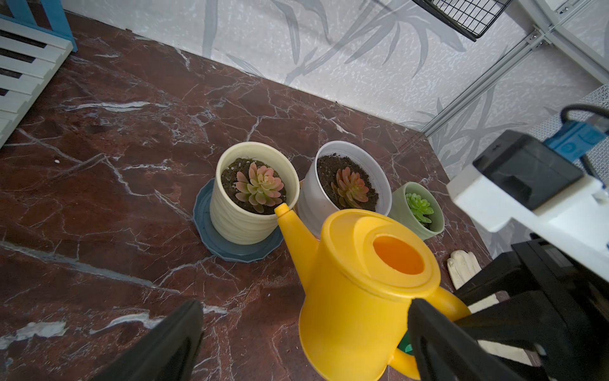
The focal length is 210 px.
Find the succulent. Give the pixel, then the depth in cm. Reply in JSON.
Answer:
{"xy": [419, 205], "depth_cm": 40.2}

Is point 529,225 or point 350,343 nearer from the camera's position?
point 529,225

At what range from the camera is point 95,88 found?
325 mm

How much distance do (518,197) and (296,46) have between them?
1.775 feet

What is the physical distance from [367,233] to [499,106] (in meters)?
0.810

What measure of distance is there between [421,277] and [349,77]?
1.938 feet

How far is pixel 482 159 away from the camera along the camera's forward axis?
0.406ft

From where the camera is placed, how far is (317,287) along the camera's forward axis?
0.599ft

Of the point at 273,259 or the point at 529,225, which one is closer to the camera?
the point at 529,225

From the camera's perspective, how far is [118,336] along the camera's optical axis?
0.699 ft

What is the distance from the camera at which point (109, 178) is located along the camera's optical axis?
27.6 centimetres

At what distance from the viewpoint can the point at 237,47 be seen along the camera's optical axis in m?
0.496

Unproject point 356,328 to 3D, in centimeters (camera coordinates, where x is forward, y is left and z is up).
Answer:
(15.9, -4.0, -9.7)

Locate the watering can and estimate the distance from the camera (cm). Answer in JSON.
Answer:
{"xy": [362, 280], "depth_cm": 14.0}

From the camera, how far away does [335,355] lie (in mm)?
178

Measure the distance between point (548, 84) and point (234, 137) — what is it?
844 millimetres

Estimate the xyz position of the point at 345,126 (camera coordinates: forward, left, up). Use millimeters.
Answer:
(592, -116, 162)

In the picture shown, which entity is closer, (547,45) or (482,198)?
(482,198)

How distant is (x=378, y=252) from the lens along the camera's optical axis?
0.193 meters
